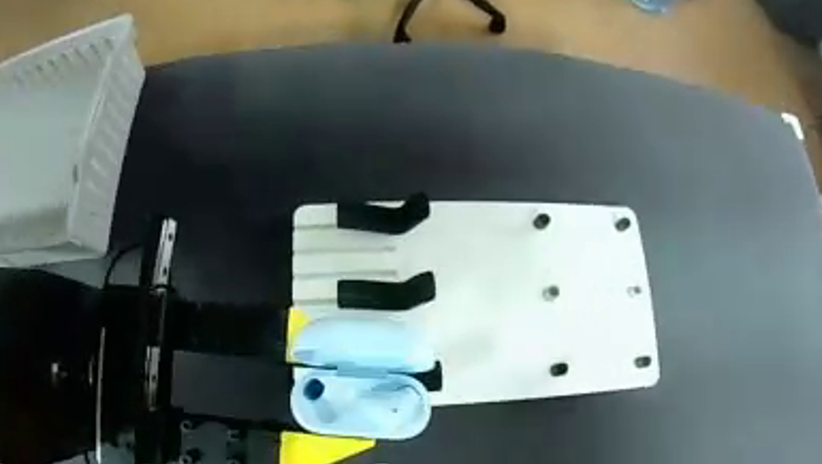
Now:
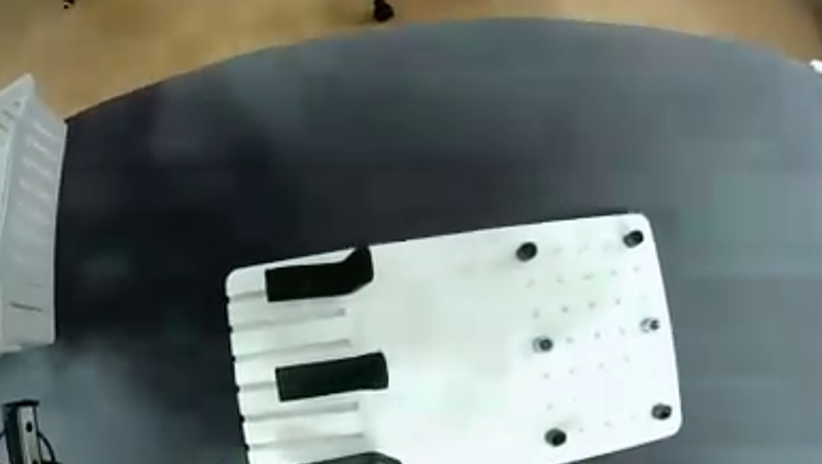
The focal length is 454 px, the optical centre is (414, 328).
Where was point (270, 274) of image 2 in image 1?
[339, 208]
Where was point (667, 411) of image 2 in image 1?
[647, 362]
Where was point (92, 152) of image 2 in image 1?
[171, 98]
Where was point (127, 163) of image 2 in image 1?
[205, 111]
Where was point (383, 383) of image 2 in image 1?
[430, 297]
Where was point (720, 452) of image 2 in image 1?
[693, 406]
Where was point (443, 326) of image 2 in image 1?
[474, 268]
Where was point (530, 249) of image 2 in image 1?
[545, 219]
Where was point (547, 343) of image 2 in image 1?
[555, 292]
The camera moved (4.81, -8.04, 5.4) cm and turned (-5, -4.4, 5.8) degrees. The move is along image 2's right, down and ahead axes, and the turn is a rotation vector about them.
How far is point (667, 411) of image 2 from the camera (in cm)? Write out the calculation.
Match in image 1: (647, 362)
Lens distortion: too large to triangulate
Depth by eye ≈ 27.4 cm
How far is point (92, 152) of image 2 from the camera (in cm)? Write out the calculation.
Match in image 1: (171, 98)
Lens distortion: too large to triangulate
Depth by eye ≈ 30.6 cm
